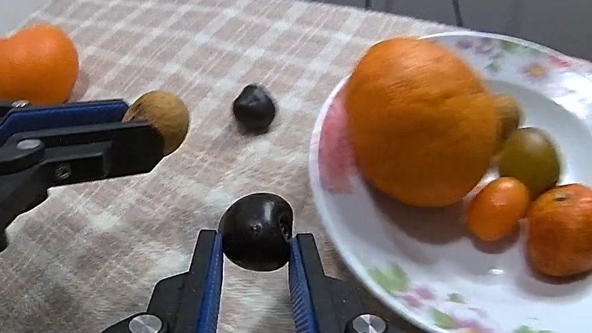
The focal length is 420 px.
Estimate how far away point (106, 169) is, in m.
0.13
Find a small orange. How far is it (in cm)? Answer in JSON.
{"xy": [500, 204], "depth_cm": 15.0}
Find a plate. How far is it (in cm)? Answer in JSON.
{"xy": [473, 294], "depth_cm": 13.8}
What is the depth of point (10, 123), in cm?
14.1
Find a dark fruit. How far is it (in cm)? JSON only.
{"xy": [256, 226], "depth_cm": 11.9}
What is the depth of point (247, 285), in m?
0.18
